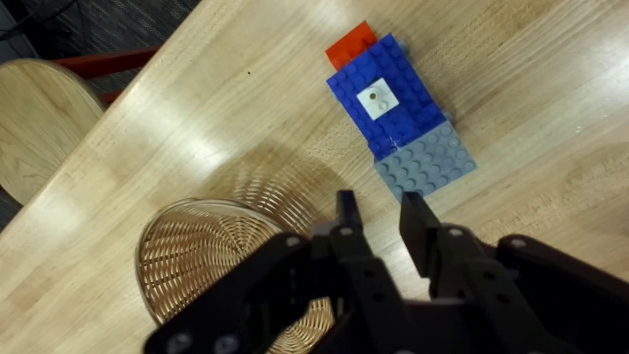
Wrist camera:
basket pixel: (196, 246)
line length the surface at (269, 127) to the surface at (229, 85): 4.3 centimetres.
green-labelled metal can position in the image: Not in the image.
